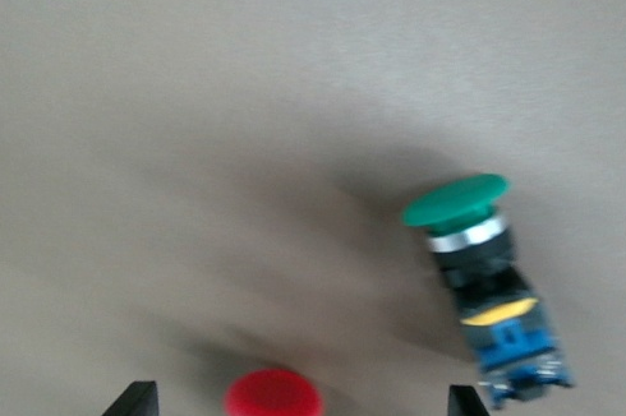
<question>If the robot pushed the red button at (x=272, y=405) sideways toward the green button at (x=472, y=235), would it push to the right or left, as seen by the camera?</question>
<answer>Right.</answer>
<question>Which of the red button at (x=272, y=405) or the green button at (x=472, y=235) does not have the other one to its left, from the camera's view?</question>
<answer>The red button.</answer>
